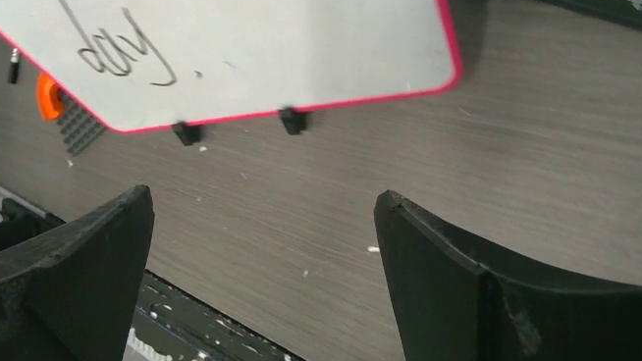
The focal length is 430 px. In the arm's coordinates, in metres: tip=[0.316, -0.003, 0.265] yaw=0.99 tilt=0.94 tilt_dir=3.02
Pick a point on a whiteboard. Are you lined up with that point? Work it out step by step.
Whiteboard: pixel (199, 15)
Spot straight below the gripper: (421, 152)
Error right in the picture: about -0.149 m
Error up in the picture: about 0.113 m
Picture right, in the arm's axes = (cos(yaw), sin(yaw)) = (cos(0.99), sin(0.99)) = (0.549, 0.836)
Picture up, in the arm's axes = (-sin(yaw), cos(yaw)) = (-0.836, 0.549)
Move = error right * picture right + error up * picture up = -0.149 * (0.549, 0.836) + 0.113 * (-0.836, 0.549) = (-0.176, -0.063) m
New position = tip + move = (0.316, -0.003) + (-0.176, -0.063) = (0.140, -0.066) m
Length of the move = sqrt((-0.176)^2 + (-0.063)^2) = 0.187 m
Lined up (within 0.02 m)? 0.187 >= 0.02, so no
